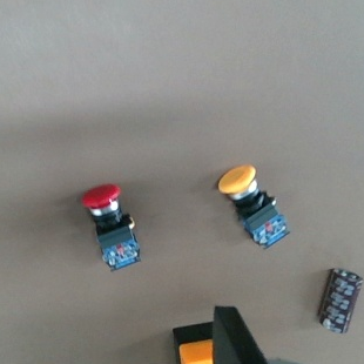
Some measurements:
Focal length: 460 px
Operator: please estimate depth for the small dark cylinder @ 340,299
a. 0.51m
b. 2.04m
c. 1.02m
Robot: a
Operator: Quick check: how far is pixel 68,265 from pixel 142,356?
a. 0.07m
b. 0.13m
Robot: b
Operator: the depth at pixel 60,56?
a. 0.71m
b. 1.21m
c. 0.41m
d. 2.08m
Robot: c
